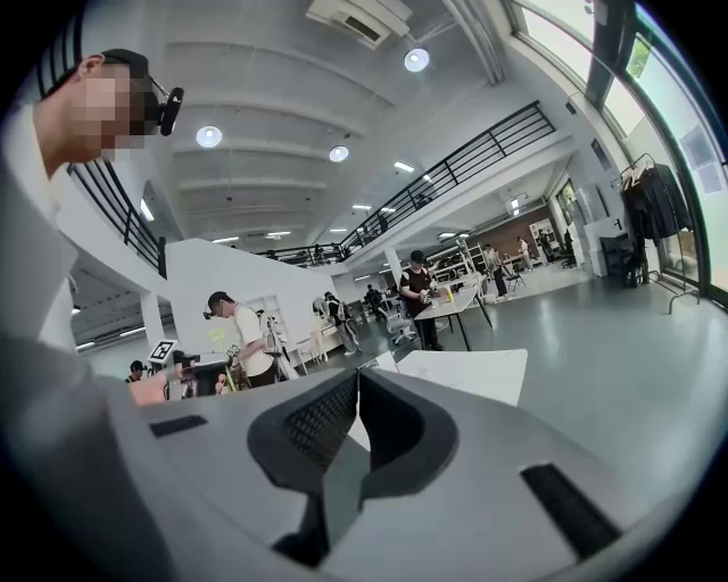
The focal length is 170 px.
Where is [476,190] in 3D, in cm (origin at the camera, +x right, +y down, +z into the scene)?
(244.4, -206.5, 306.4)

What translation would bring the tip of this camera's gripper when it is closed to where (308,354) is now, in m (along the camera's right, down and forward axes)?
(-1.335, 1.645, 3.902)

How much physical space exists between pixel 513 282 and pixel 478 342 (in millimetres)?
4058

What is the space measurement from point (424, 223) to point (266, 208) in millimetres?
6448

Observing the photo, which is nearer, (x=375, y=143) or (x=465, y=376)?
(x=465, y=376)

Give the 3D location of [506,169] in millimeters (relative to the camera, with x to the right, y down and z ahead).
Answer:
(2887, -2330, 2468)

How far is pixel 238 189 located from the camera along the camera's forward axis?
504.9cm

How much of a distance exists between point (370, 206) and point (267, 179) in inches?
199.00

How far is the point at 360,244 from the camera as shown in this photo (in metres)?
6.732

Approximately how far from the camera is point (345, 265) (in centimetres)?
667.2

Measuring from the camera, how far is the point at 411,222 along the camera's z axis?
174.40 inches

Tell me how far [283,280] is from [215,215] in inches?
200.15

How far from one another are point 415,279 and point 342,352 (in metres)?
2.819

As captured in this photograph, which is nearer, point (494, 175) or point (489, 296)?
point (494, 175)

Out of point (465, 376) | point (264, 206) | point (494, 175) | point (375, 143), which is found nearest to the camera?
point (465, 376)

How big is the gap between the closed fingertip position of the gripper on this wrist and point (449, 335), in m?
3.296

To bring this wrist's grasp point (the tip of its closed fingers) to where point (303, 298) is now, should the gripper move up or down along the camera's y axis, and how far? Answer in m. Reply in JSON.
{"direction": "down", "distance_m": 0.278}

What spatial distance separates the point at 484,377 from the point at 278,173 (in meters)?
7.540

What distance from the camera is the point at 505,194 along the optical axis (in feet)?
11.872

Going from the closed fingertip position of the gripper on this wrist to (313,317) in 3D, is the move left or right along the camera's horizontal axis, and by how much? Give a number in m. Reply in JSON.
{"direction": "left", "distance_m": 1.265}

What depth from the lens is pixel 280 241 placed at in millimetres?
9126

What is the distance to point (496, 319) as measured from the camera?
8.801 feet

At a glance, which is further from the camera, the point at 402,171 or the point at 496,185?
the point at 402,171

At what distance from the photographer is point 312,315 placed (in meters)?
4.350

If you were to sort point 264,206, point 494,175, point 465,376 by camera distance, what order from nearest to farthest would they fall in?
point 465,376 → point 494,175 → point 264,206

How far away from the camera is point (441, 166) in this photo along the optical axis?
12.704ft

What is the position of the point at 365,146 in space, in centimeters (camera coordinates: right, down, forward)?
(9.5, -491.0, 509.2)
